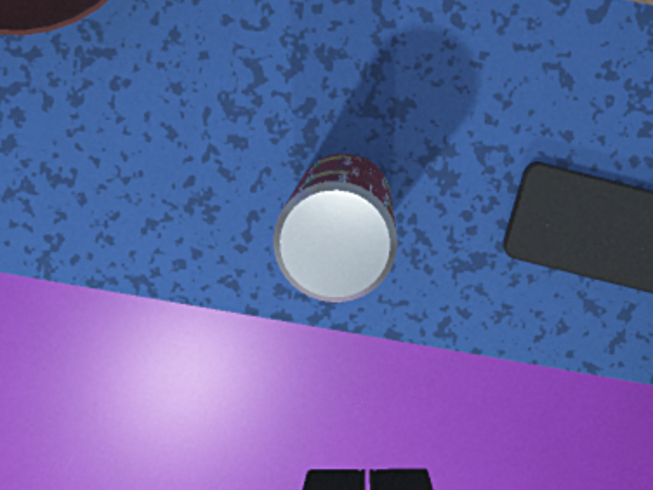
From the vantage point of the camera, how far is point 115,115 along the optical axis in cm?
48.8

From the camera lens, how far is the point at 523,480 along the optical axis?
539 mm

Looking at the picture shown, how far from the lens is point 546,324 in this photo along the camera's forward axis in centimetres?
50.7

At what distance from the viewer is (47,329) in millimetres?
532

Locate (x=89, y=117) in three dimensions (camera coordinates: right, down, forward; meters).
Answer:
(-0.162, -0.088, 0.490)

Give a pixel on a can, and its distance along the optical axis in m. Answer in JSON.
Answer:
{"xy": [337, 230], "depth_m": 0.373}

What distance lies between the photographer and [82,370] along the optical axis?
1.767 ft

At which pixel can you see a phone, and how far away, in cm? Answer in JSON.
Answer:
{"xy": [613, 231], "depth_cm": 47.9}

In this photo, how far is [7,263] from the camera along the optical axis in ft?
1.708

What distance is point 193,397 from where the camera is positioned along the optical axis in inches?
21.20

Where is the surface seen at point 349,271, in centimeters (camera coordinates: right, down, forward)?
(1.3, 1.4, 37.9)

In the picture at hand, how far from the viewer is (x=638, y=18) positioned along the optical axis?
449 mm
